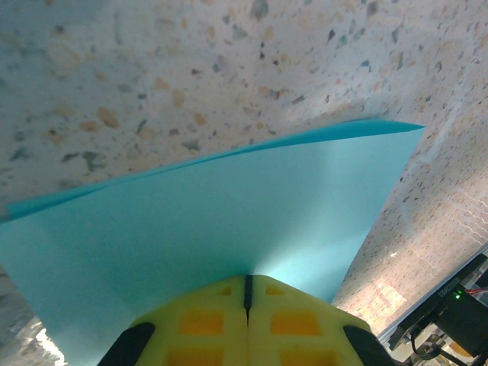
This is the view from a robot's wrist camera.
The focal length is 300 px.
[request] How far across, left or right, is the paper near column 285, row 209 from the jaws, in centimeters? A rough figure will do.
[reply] Right by 1 centimeter.
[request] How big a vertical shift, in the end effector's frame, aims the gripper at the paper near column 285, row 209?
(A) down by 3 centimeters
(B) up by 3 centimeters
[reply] B
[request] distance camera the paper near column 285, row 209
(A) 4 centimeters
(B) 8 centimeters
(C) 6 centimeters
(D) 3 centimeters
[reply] B
